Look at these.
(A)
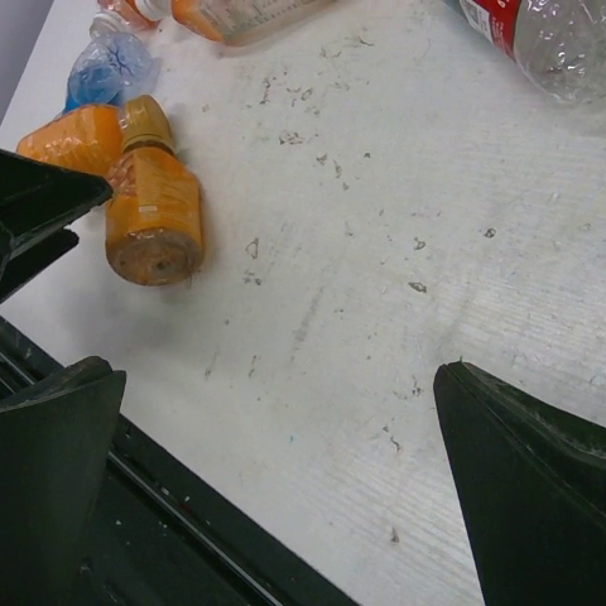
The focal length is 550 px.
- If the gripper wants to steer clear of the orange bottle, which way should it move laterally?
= right
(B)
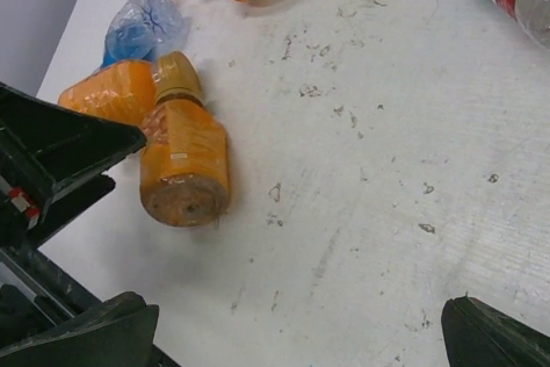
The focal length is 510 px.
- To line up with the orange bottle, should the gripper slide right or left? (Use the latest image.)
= left
